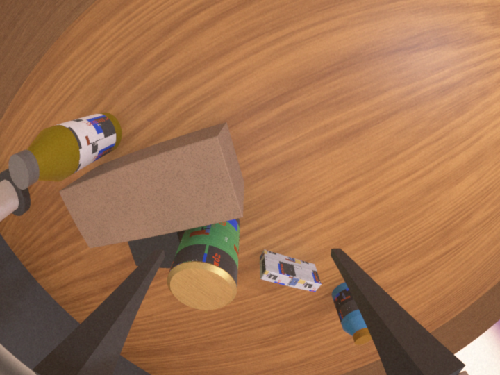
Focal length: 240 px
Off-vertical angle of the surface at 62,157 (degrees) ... 25
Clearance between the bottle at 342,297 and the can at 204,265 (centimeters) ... 20.4
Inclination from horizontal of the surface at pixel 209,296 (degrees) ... 0
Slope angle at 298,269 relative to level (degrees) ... 90
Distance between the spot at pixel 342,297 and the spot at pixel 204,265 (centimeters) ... 26.7
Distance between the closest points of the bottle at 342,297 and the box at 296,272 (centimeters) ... 7.0
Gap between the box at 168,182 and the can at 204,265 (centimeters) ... 1.3
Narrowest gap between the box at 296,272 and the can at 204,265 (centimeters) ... 4.7
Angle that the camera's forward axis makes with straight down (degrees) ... 23
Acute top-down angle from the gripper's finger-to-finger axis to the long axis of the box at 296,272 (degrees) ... 22
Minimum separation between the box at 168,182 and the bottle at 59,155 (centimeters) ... 1.1
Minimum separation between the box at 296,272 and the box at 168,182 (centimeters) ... 10.6
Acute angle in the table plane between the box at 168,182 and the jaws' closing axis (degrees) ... 15
